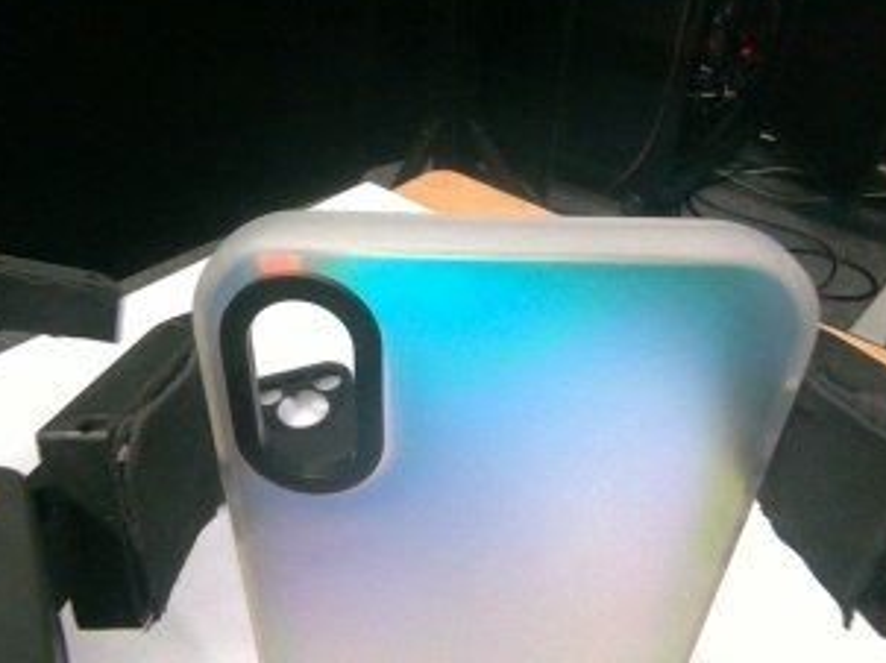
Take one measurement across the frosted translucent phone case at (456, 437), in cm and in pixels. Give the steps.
Actual size ≈ 6.6 cm
Edge pixels: (215, 437), (778, 437)
Size in the image = 778 - 215 = 563 px
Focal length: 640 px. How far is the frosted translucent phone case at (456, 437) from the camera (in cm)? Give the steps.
Depth = focal length * actual size / size in the image = 640 * 6.6 / 563 = 7.5 cm
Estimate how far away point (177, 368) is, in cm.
7.8
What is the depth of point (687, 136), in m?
1.643
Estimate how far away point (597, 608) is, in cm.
8.7
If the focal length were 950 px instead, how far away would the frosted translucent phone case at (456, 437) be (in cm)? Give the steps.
Depth = focal length * actual size / size in the image = 950 * 6.6 / 563 = 11.1 cm
